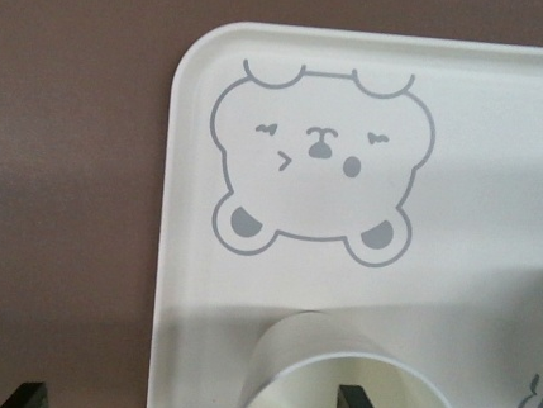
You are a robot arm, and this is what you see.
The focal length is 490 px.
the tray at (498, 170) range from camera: 23.9 cm.
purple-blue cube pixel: Purple-blue cube not found.
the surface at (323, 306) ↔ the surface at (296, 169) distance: 6.7 cm.
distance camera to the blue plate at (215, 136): No blue plate in view.
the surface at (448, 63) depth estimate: 23.4 cm.
